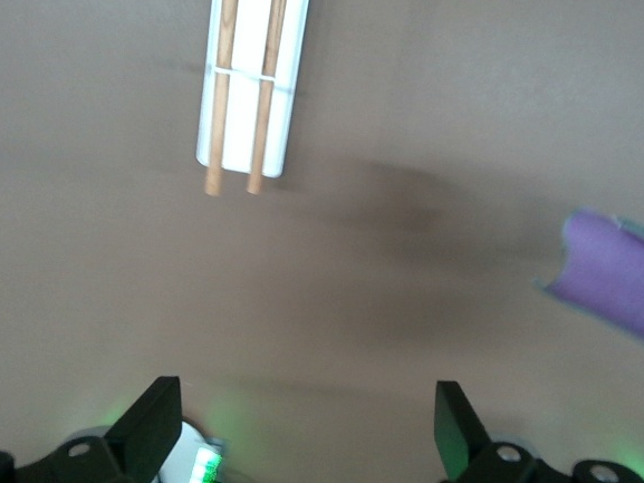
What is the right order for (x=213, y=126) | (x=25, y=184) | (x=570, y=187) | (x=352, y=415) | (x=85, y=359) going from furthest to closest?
(x=352, y=415) → (x=85, y=359) → (x=570, y=187) → (x=25, y=184) → (x=213, y=126)

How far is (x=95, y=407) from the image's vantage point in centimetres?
68.6

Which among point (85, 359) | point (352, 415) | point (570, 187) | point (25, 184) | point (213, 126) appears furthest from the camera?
point (352, 415)

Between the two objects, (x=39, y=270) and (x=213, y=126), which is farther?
(x=39, y=270)

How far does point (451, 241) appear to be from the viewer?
617 millimetres

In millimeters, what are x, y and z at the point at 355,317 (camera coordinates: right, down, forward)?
(51, 115, 653)

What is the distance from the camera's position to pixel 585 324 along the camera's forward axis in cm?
68.0

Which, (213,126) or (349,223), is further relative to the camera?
(349,223)

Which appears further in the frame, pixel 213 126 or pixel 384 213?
pixel 384 213

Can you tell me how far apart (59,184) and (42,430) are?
0.41 metres

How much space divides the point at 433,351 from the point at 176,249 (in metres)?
0.42

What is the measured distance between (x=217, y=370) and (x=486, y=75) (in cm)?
56.9

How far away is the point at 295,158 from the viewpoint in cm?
56.3

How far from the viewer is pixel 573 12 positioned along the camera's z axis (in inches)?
20.30

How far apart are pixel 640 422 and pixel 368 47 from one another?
808 mm

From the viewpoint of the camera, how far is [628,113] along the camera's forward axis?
0.56 metres

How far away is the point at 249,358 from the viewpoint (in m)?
0.67

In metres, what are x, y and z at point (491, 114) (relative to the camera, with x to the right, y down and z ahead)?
(0.222, -0.166, 0.555)

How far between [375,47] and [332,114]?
0.310ft

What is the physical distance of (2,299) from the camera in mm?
611

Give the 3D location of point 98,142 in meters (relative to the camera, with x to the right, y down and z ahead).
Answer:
(-0.277, -0.123, 0.543)

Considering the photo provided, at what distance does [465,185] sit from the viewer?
588mm

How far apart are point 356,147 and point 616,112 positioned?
35.3 cm
